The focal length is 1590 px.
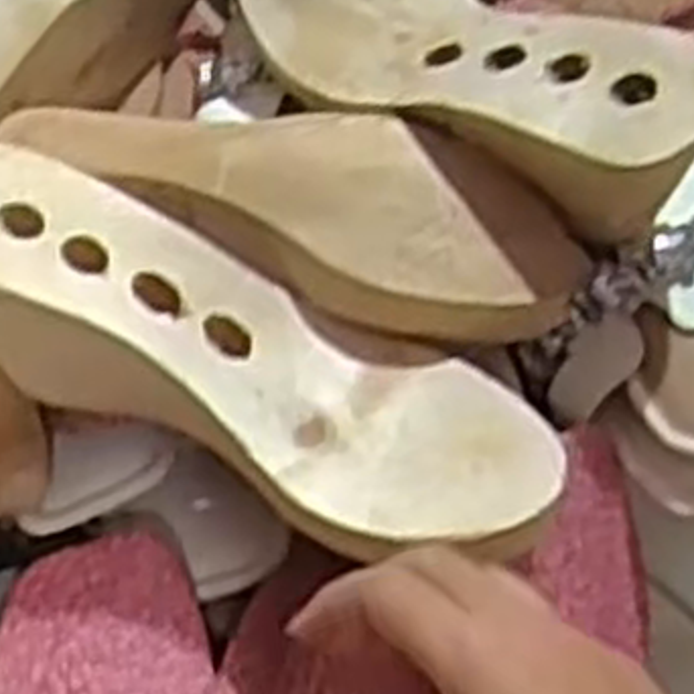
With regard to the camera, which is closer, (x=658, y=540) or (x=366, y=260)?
(x=366, y=260)

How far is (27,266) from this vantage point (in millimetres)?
525

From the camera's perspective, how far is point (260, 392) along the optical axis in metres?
0.544

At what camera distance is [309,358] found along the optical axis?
562mm

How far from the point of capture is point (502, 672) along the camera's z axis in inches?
16.14

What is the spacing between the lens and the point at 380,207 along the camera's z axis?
0.570 m

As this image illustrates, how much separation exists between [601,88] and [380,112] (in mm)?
89

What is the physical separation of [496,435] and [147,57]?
25.8 cm

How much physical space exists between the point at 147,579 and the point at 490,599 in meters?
0.187

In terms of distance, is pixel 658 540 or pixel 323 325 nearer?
pixel 323 325

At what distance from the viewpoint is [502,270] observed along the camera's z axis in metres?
0.558

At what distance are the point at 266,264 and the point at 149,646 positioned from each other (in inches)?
5.70

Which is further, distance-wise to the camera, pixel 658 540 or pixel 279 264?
pixel 658 540

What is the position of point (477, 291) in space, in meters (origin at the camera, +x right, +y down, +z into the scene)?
(0.045, -0.019, 0.556)

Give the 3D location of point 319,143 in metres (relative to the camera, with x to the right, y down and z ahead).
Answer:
(-0.010, -0.075, 0.583)

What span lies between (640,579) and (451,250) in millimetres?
144

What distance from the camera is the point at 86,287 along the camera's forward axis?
531 mm

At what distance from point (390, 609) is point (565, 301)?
6.78 inches

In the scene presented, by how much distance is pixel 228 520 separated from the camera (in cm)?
62.4

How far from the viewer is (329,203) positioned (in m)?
0.570

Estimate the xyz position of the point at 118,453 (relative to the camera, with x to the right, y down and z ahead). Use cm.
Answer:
(-8.8, 4.1, 61.2)
